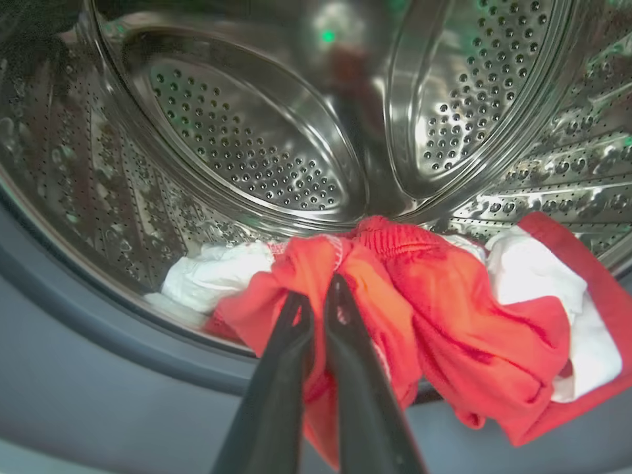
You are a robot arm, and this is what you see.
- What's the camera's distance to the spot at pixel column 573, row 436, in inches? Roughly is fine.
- 5 inches.
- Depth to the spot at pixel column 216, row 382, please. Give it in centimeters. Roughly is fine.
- 19 centimeters.
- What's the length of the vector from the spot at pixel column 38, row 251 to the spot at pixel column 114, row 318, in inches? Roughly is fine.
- 2 inches.
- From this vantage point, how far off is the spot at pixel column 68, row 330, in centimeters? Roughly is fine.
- 15 centimeters.
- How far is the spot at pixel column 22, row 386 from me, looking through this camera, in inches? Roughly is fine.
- 5 inches.
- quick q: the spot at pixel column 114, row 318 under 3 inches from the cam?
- No.
